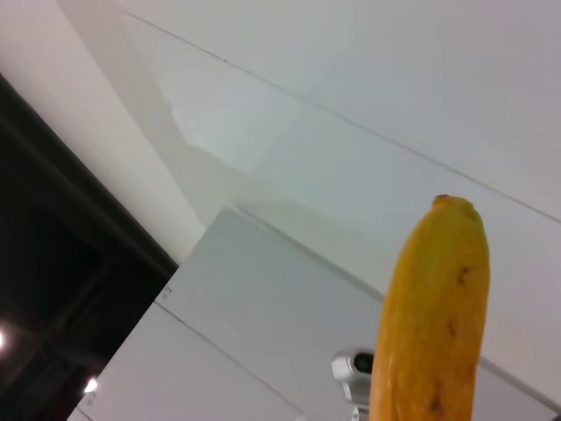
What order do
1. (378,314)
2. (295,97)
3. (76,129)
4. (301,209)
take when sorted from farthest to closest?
(76,129), (378,314), (301,209), (295,97)

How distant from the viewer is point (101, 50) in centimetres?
101.0

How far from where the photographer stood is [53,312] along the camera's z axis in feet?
10.15

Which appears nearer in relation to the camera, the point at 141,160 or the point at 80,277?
the point at 141,160

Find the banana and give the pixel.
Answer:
[434, 324]

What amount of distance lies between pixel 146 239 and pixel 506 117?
7.245 ft

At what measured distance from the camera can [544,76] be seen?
0.49m

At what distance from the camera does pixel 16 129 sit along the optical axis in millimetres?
1723

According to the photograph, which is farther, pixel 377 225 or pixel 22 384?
pixel 22 384

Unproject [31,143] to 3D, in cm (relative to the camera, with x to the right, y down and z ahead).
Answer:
(-85.5, -23.1, 179.4)

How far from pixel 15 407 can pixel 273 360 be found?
2.53 metres

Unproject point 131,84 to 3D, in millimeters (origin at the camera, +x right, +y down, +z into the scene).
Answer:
(-311, -256, 1070)

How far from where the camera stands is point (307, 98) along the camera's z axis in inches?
28.97

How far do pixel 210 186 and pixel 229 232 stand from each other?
18.2 centimetres

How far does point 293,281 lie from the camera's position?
1.44 metres

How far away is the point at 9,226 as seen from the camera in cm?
227.7

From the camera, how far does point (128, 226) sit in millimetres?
2403

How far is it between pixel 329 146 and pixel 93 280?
2610mm
